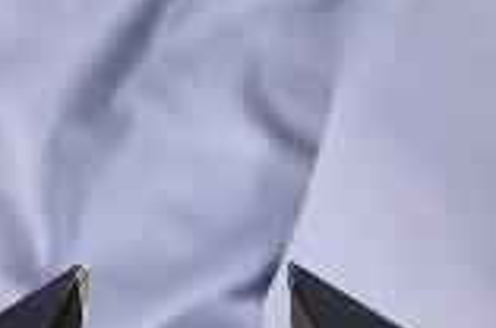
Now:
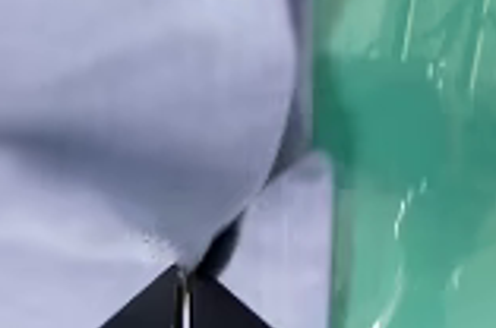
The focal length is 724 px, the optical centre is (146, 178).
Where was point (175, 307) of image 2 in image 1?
on the gripper
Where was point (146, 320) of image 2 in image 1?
on the gripper
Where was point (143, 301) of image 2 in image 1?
on the gripper
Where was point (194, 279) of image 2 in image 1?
on the gripper
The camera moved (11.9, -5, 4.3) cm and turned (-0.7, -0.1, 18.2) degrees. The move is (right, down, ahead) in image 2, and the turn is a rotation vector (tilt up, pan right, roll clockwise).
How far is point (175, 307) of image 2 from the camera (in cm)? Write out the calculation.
In image 1: it moves with the camera, so can't triangulate
Depth ≈ 14.3 cm
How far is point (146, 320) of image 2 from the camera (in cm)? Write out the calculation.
In image 1: it moves with the camera, so can't triangulate
Depth ≈ 13.3 cm
